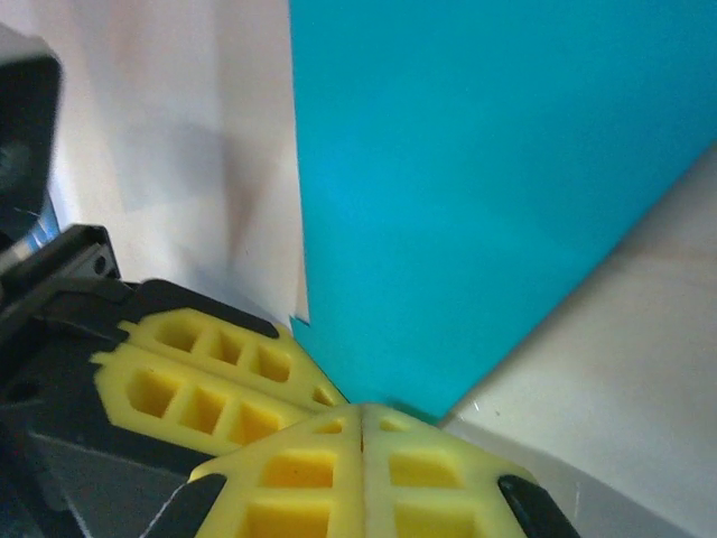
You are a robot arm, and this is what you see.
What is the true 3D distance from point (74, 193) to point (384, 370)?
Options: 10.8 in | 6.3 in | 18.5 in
10.8 in
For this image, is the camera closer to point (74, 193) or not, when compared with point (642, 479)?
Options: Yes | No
No
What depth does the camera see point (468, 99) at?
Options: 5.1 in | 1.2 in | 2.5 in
2.5 in
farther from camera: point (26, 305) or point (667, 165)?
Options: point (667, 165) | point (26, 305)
point (26, 305)
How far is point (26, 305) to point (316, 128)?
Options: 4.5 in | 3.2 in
3.2 in
